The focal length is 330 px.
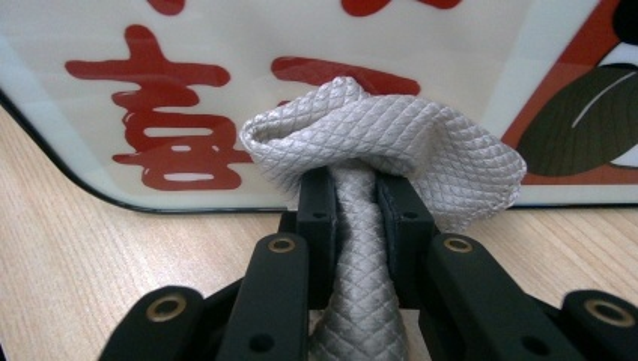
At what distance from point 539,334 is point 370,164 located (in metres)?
0.058

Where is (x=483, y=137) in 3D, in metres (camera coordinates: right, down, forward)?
(0.044, -0.011, 0.087)

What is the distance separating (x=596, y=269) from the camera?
0.473 ft

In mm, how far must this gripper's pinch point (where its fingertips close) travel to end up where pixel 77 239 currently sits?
131

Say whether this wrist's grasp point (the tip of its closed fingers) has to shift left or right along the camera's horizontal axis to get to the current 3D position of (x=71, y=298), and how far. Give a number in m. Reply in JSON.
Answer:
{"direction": "left", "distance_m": 0.116}

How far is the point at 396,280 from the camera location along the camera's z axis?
78mm

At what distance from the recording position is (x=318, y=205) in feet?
0.258

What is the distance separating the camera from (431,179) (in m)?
0.100

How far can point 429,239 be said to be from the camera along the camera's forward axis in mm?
74

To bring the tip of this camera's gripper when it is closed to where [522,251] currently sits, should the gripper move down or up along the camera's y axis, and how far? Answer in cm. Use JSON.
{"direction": "down", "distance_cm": 2.7}

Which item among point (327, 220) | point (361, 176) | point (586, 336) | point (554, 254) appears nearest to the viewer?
point (586, 336)

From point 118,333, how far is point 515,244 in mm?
160

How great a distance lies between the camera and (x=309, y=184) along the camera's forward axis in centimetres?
8.9

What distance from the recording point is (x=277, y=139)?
8.9 cm

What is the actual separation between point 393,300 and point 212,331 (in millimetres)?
39

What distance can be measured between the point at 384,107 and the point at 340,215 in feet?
0.099

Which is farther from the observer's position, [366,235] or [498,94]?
[498,94]

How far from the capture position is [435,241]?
0.071 m

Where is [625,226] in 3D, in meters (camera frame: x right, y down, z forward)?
(0.145, 0.022, 0.154)

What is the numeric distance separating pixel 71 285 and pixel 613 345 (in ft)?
0.595

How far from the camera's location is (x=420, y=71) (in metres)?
0.106

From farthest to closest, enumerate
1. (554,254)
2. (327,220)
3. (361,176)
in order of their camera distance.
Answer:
1. (554,254)
2. (361,176)
3. (327,220)

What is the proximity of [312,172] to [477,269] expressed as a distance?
50 mm

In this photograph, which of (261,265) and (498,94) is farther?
(498,94)

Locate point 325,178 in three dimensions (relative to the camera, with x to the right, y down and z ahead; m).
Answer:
(0.002, 0.000, 0.092)

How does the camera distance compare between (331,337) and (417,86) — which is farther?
(417,86)

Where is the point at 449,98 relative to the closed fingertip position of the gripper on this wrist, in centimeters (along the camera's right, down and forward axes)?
(3.7, -3.5, 0.2)
